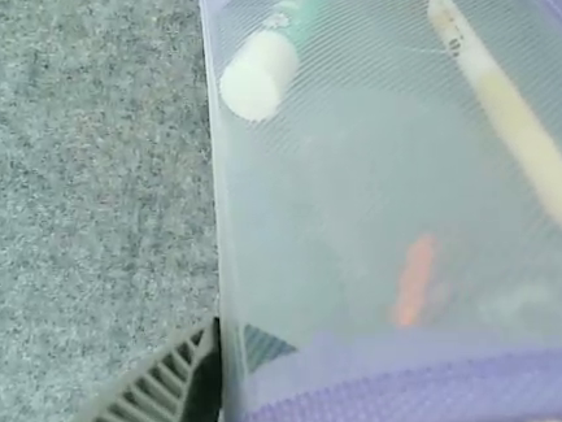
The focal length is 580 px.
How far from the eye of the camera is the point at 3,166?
0.241m

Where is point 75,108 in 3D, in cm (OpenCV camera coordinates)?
(-8.4, -4.2, 24.2)

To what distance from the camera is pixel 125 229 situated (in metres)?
0.245

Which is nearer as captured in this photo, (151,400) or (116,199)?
(151,400)

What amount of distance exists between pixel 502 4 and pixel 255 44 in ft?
0.313

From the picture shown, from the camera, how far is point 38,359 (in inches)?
9.65

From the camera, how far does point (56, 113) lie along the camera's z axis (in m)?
0.241

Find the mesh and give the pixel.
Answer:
(374, 191)

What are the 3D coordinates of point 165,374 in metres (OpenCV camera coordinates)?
(-0.022, 0.031, 0.111)

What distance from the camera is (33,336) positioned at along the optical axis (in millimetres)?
245

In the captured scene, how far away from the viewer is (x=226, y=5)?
0.740 ft

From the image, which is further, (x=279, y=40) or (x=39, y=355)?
(x=39, y=355)

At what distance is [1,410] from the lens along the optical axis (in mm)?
245

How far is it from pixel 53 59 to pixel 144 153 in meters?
0.052

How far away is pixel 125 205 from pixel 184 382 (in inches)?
5.82

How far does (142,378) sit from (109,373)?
14.9 centimetres

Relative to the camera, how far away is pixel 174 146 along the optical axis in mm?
244

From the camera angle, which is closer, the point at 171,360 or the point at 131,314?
the point at 171,360
